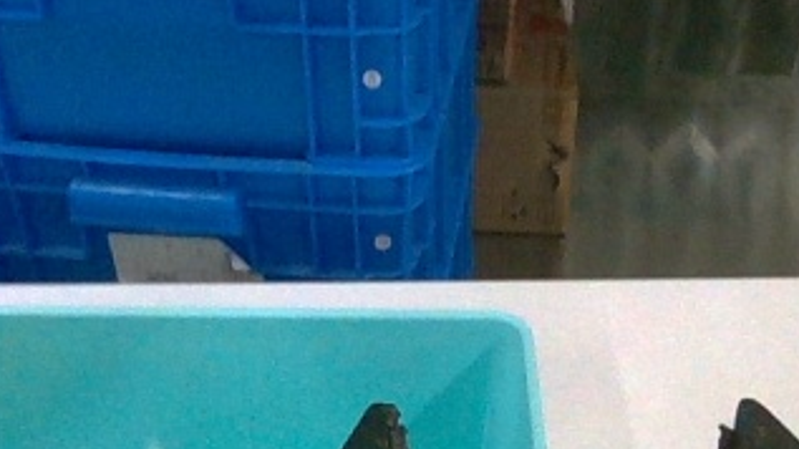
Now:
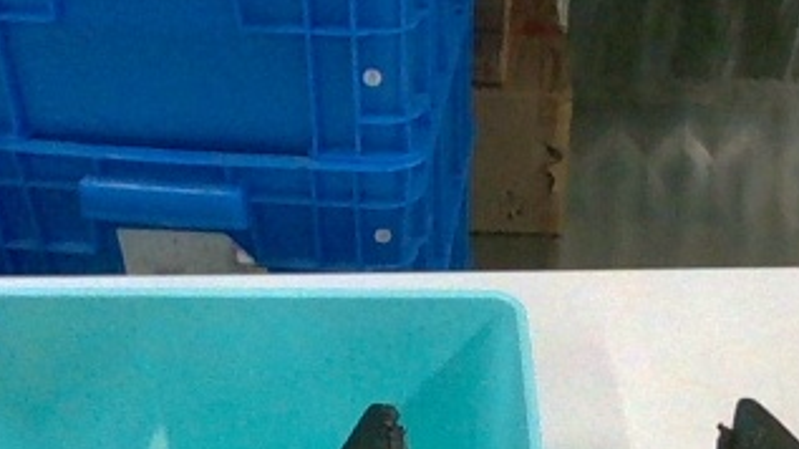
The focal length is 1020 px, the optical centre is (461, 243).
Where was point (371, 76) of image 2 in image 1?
[371, 78]
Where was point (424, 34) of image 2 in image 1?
[426, 33]
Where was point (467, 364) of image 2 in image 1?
[471, 383]
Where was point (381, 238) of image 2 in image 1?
[381, 245]
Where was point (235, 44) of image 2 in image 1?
[229, 43]
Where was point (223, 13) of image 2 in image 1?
[216, 12]
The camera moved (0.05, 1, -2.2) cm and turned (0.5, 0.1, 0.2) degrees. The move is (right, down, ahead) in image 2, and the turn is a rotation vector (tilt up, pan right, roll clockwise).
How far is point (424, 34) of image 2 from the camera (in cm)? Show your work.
Same point in image 1: (426, 33)
Lens distortion: small
Corrected for the turn = (426, 33) rotated by (-0.5, -0.1, -0.2) degrees = (424, 42)
Disparity in y = 42 - 34 = 8 px, too small to triangulate
Estimated depth ≈ 61.0 cm
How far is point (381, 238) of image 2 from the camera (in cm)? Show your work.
Same point in image 1: (381, 245)
Lens distortion: small
Corrected for the turn = (381, 245) rotated by (-0.5, -0.1, -0.2) degrees = (379, 254)
Disparity in y = 254 - 238 = 16 px
Pixels from centre = 254 - 243 = 11 px
Depth = (focal length × move down - pixels from centre × move ahead) / disparity = (1020 × 1 - 11 × (-2.2)) / 16 = (1020 - (-24.2)) / 16 = 1044.2 / 16 = 65.3 cm
